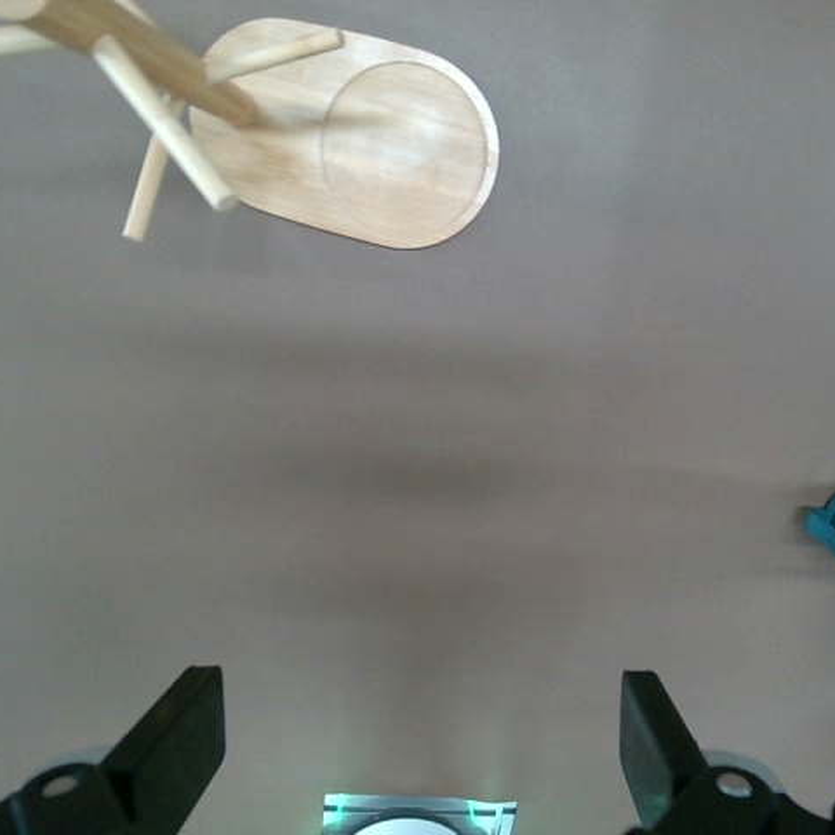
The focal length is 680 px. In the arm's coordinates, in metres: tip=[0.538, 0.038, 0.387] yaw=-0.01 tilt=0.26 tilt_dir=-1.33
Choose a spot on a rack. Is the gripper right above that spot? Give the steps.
Rack: at (402, 166)
Spot straight below the gripper: (420, 338)
Gap right in the image ≈ -0.008 m
Gap up in the image ≈ 0.129 m
Image right, in the arm's axes = (cos(yaw), sin(yaw)) = (cos(-0.01), sin(-0.01)) = (1.000, -0.010)
Image up, in the arm's axes = (-sin(yaw), cos(yaw)) = (0.010, 1.000)
Move = gap right * image right + gap up * image up = -0.008 * (1.000, -0.010) + 0.129 * (0.010, 1.000) = (-0.007, 0.129) m
Target = tip + move = (0.538, 0.038) + (-0.007, 0.129) = (0.531, 0.167) m
Distance to move = sqrt((-0.007)^2 + 0.129^2) = 0.129 m
Lined up (within 0.02 m)? 0.129 >= 0.02, so no
